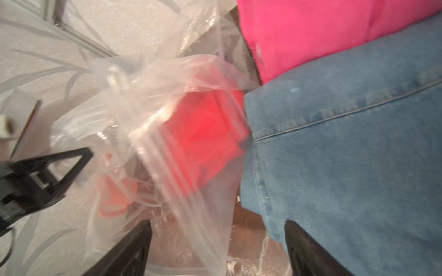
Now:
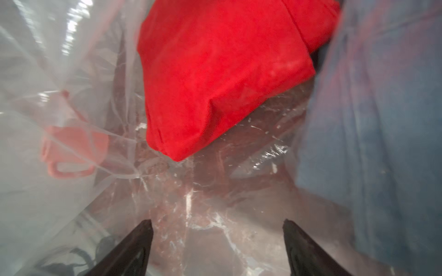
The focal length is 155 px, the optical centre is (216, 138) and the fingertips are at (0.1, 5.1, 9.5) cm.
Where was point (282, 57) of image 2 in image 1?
[227, 146]
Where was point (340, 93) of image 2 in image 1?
[251, 162]
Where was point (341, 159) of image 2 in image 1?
[254, 192]
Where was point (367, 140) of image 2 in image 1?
[261, 184]
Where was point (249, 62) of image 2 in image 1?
[215, 147]
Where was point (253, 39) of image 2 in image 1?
[216, 136]
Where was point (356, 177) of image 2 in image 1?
[259, 200]
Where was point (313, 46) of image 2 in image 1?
[239, 142]
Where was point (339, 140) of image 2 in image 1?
[252, 183]
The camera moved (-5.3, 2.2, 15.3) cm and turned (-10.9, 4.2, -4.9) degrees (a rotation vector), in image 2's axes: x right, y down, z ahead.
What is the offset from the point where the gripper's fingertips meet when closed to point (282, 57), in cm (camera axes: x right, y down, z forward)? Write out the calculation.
Match in image 1: (227, 146)
Lens distortion: small
Without the rotation = (227, 146) rotated by (10.9, -4.2, 4.9) degrees = (216, 117)
Shift in x = 216 − 282 = -66 px
Pixels from centre = 216 − 216 = 0 px
Depth = (focal length × move right − pixels from centre × move ahead) ÷ shift = (155 × (-5.3) − 0 × 15.3) ÷ (-66) = (-821.5 − 0) ÷ (-66) = -821.5 ÷ (-66) = 12.4 cm
Right of the camera ≈ 5.3 cm
Down from the camera ≈ -6.1 cm
From the fingertips = (right, down, depth) − fingertips = (5.3, -6.1, 12.4) − (0.1, 5.1, 9.5) = (5.2, -11.2, 2.9) cm
Between the fingers? no
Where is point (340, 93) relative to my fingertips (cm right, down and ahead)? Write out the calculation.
Match in image 1: (251, 162)
Lens distortion: small
Without the rotation = (251, 162) rotated by (10.9, -4.2, 4.9) degrees = (238, 135)
Shift in x = 238 − 340 = -102 px
Pixels from centre = 238 − 216 = 22 px
Depth = (focal length × move right − pixels from centre × move ahead) ÷ shift = (155 × (-5.3) − 22 × 15.3) ÷ (-102) = (-821.5 − 336.6) ÷ (-102) = -1158.1 ÷ (-102) = 11.4 cm
Right of the camera ≈ 9.2 cm
Down from the camera ≈ -3.1 cm
From the fingertips = (right, down, depth) − fingertips = (9.2, -3.1, 11.4) − (0.1, 5.1, 9.5) = (9.1, -8.2, 1.9) cm
Between the fingers? no
